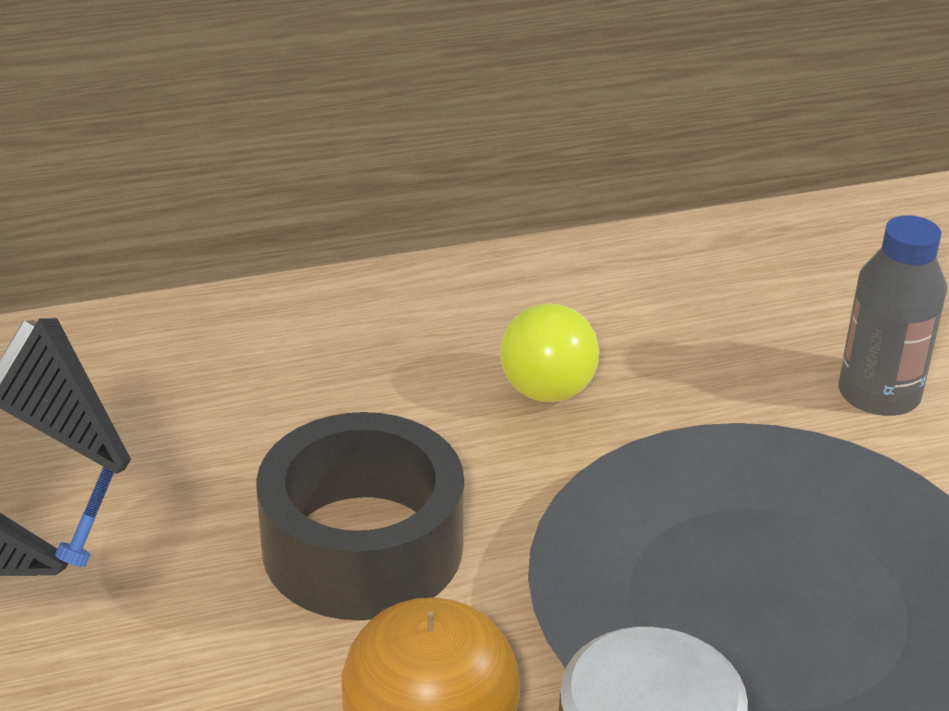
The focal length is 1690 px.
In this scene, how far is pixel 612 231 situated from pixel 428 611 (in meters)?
0.436

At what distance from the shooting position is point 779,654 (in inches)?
32.40

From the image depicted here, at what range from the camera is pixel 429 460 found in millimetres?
867

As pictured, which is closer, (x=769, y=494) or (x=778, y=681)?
(x=778, y=681)

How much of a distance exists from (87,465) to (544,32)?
1.950 meters

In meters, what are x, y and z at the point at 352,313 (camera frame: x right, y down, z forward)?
(-0.075, -0.026, 1.045)

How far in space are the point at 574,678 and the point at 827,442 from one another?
0.308 metres

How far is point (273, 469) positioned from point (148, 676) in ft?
0.394

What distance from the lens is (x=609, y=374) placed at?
1.001 m

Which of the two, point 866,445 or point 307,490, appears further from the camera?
point 866,445

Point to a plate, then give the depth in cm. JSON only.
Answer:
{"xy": [758, 563], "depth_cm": 87.2}

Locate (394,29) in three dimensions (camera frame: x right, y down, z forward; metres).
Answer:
(-0.131, -0.534, 2.762)

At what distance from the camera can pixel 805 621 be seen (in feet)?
2.757

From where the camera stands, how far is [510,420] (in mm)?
966

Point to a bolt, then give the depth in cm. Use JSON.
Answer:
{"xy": [75, 547], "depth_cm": 61.8}

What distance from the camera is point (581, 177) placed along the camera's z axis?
2.409 meters

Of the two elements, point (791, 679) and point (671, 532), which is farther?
point (671, 532)

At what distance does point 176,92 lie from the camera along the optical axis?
2.585 m

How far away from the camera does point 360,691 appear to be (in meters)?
0.734
